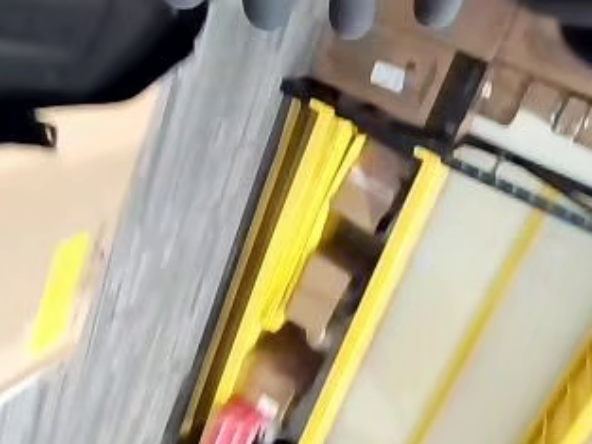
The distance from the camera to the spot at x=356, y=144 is 69.3 inches.
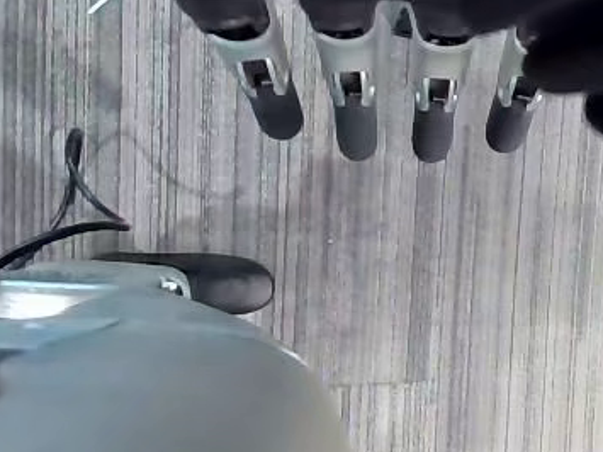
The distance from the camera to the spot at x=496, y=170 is 26.2 inches.
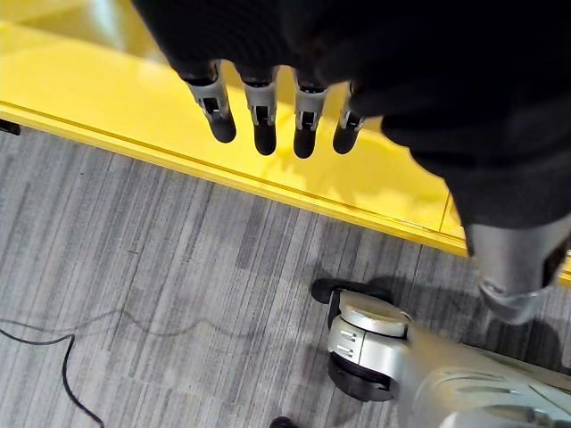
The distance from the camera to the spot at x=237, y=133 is 14.6 inches.
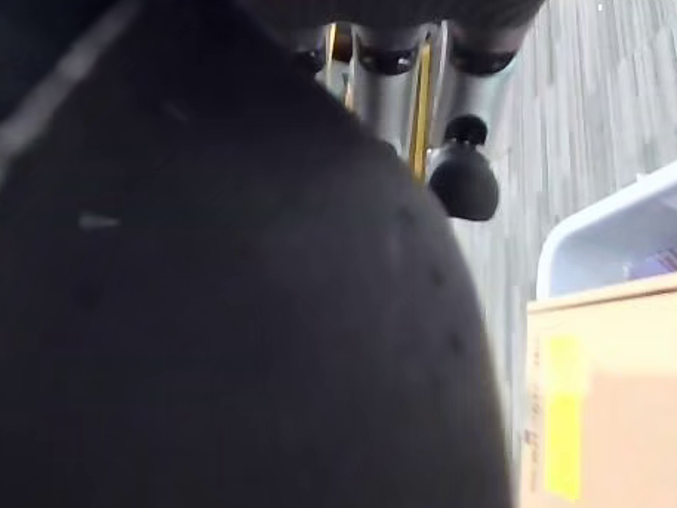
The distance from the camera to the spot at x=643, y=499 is 10.8 inches.
